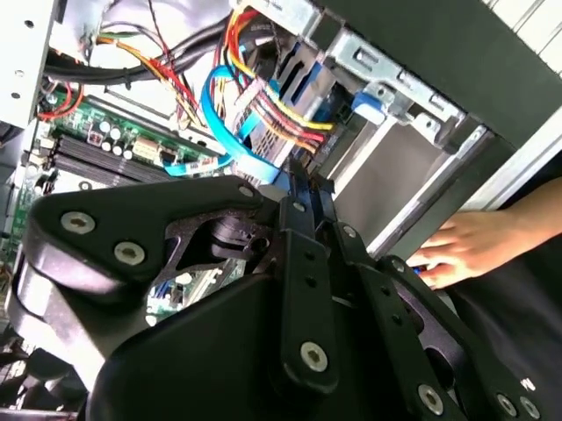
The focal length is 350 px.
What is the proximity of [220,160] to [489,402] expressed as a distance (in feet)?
0.80

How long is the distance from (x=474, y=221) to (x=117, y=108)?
0.44 meters

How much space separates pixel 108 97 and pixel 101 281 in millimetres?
279

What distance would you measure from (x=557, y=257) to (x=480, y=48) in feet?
1.80

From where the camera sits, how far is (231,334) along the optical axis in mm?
70

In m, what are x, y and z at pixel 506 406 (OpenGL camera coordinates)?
(0.051, -0.045, -0.078)

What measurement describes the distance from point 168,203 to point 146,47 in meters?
0.23

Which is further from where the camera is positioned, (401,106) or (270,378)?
(401,106)

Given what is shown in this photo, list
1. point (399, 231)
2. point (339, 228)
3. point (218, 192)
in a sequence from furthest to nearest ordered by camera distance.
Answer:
point (399, 231), point (339, 228), point (218, 192)

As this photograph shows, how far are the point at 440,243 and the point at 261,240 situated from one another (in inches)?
15.39

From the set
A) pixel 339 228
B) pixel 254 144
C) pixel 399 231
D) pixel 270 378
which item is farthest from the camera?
pixel 254 144

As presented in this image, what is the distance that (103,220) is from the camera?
73 mm

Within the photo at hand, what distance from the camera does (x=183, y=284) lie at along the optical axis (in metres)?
0.43

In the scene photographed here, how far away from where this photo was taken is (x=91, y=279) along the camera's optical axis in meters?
0.07

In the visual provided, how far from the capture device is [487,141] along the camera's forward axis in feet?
0.60

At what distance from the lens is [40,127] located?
0.29m

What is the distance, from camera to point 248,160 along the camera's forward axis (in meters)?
0.15

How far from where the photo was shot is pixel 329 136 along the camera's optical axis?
178mm

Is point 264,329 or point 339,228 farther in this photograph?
point 339,228

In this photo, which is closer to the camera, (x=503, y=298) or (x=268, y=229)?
(x=268, y=229)

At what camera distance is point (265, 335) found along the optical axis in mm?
73

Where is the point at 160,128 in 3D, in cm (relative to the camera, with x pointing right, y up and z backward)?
(-10.9, 7.3, -31.6)

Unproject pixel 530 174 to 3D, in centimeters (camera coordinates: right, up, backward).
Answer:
(32.2, 4.4, -44.1)
